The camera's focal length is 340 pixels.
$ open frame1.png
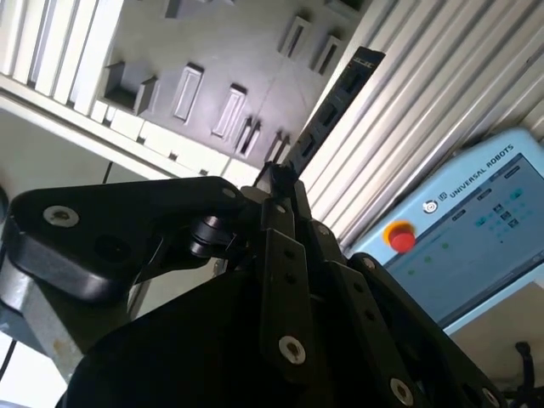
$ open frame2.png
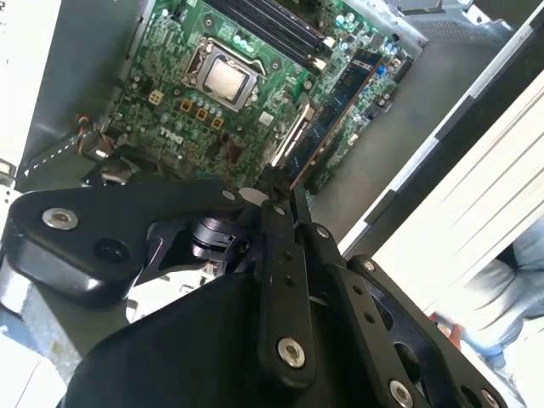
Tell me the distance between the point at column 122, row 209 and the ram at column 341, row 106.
97mm
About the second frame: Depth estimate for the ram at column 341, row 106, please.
140mm
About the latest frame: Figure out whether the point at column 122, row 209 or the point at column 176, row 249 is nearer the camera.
the point at column 122, row 209
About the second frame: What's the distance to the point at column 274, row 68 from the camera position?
345mm
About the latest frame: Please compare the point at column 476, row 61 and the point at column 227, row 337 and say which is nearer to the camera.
the point at column 227, row 337
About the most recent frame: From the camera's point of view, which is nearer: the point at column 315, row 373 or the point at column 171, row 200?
the point at column 315, row 373
